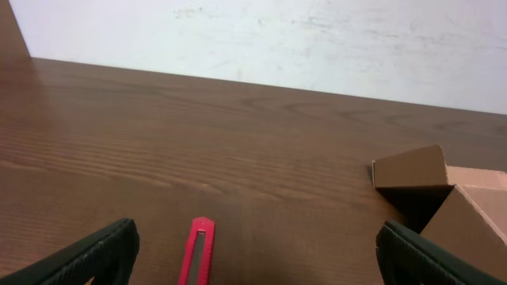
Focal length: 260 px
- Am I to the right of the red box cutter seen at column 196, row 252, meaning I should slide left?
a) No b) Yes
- b)
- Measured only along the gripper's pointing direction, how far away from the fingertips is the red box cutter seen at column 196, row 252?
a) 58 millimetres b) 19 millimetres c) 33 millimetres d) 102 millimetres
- d)
